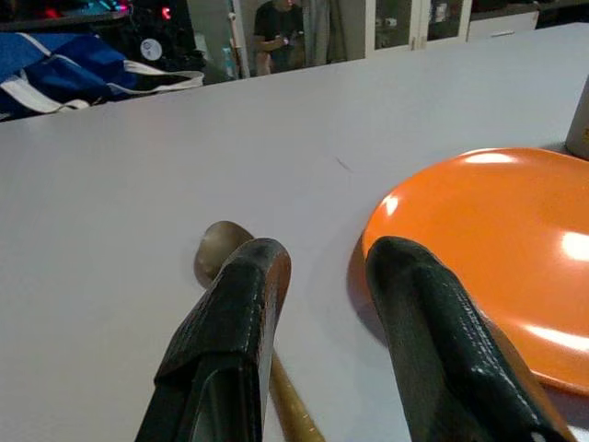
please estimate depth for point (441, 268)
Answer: 3.1 in
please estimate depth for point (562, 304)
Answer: 7.5 in
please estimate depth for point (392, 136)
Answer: 16.0 in
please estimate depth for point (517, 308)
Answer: 7.5 in
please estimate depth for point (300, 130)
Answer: 17.5 in
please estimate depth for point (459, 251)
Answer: 9.2 in
